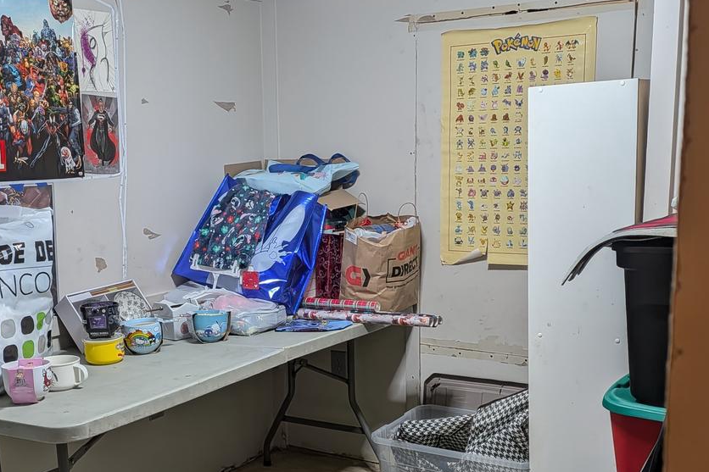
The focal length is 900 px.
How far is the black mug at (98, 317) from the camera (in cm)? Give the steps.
Edges: (100, 299), (100, 340)
True size ≈ 12.8 cm
Size in the image = 340 - 299 = 41 px
Depth = focal length × true size / size in the image = 900 × 12.8 / 41 = 281.0 cm
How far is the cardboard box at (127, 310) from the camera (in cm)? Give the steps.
Edges: (61, 335), (142, 292)
True size ≈ 32.1 cm
Size in the image = √((142 - 61)² + (335 - 292)²) = 92 px
Depth = focal length × true size / size in the image = 900 × 32.1 / 92 = 314.0 cm
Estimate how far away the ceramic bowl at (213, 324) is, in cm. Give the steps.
Edges: (191, 326), (230, 326)
True size ≈ 13.3 cm
Size in the image = 230 - 191 = 39 px
Depth = focal length × true size / size in the image = 900 × 13.3 / 39 = 306.9 cm
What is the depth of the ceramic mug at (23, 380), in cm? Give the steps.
Edges: (3, 380), (51, 380)
True size ≈ 13.5 cm
Size in the image = 51 - 3 = 48 px
Depth = focal length × true size / size in the image = 900 × 13.5 / 48 = 253.1 cm
